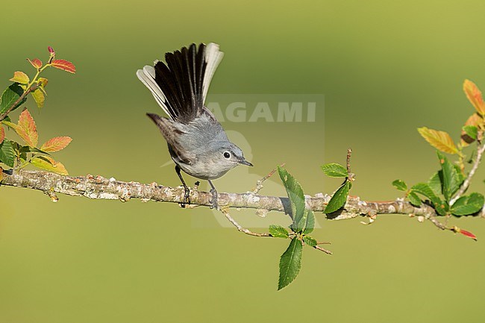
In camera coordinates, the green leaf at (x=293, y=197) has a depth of 37.2 centimeters.
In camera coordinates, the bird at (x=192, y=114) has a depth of 48.9 centimeters.
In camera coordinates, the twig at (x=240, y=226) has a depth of 37.4 centimeters.
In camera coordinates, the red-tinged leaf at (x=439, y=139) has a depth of 37.0 centimeters.
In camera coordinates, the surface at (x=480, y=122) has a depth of 37.0 centimeters.
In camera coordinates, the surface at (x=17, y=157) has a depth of 38.5 centimeters.
